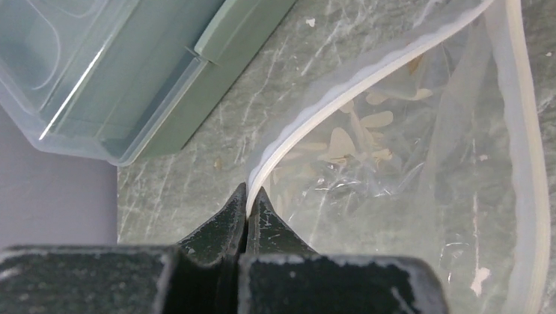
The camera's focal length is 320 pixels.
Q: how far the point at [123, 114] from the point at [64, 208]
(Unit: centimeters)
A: Approximately 21.5 centimeters
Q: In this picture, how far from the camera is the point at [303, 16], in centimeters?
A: Approximately 42.2 centimeters
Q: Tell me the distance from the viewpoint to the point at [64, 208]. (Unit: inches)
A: Approximately 17.8 inches
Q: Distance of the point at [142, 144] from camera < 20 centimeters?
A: Nope
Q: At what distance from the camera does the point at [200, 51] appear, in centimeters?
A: Approximately 31.4 centimeters
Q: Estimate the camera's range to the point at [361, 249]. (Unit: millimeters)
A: Approximately 397 millimeters
